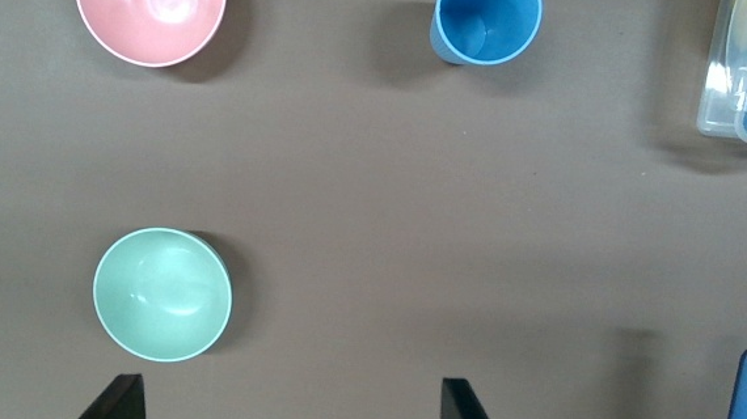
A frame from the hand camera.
> Which way, and how far, should the hand shift sideways to be centered on the blue cup at pixel (489, 5)?
Right: 6.2 inches
> what sideways move puts the gripper in line with the green bowl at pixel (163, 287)?
Left: 6.4 inches
> In gripper-forward terms, how far away is the blue cup at pixel (489, 5) from the tips?
About 12.6 inches
> 10 inches forward along the gripper axis — would that still leave it short of the green bowl?
Yes
